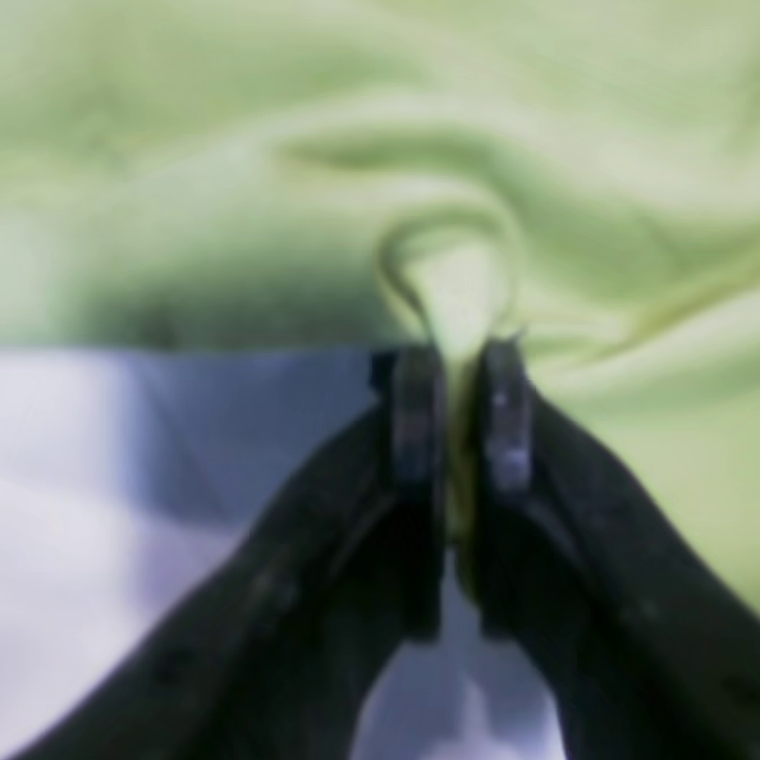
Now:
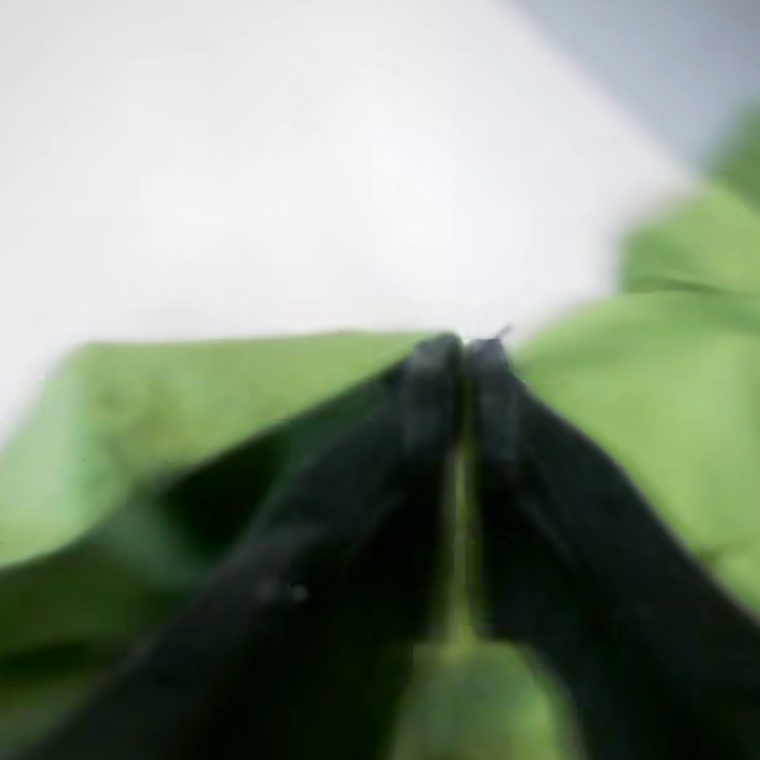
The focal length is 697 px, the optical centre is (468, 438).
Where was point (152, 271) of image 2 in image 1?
out of view
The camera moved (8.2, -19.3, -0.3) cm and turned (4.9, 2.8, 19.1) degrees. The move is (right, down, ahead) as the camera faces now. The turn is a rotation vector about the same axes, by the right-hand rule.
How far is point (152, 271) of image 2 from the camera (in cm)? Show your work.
In image 1: out of view, so can't triangulate
Estimated depth ≈ 20.9 cm
